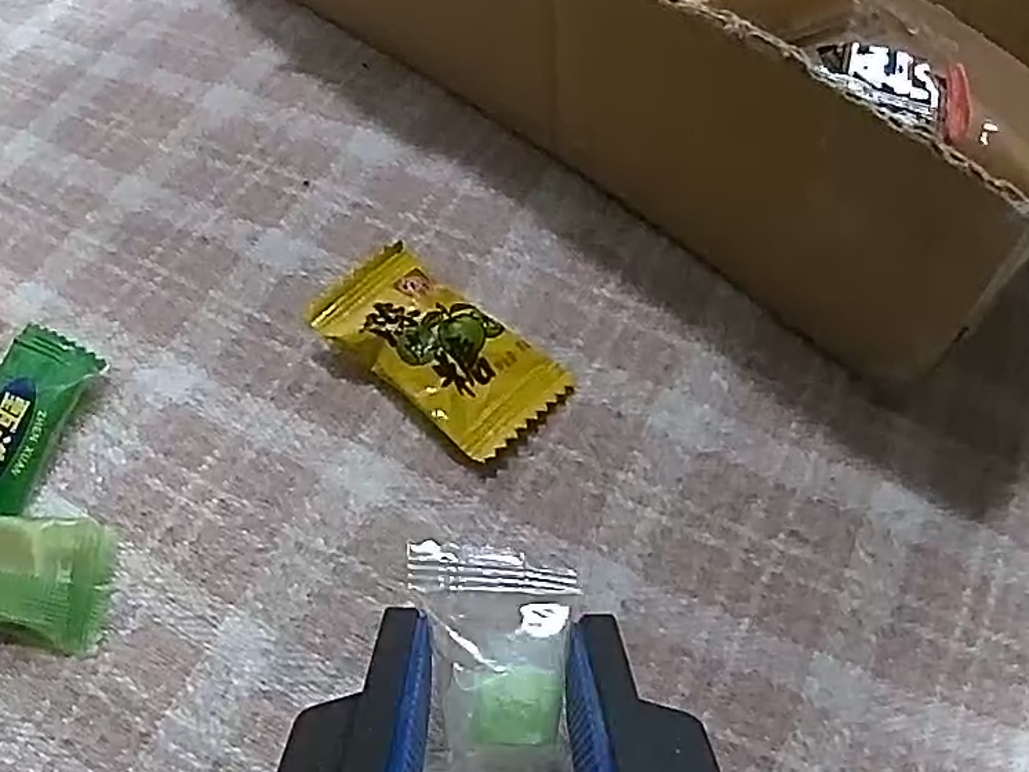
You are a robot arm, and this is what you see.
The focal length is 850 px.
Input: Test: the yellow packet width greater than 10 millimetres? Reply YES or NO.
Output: YES.
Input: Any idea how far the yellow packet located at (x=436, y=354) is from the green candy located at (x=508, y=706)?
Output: Approx. 70 millimetres.
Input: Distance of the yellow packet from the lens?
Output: Approx. 162 millimetres.
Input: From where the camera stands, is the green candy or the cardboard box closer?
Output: The green candy.
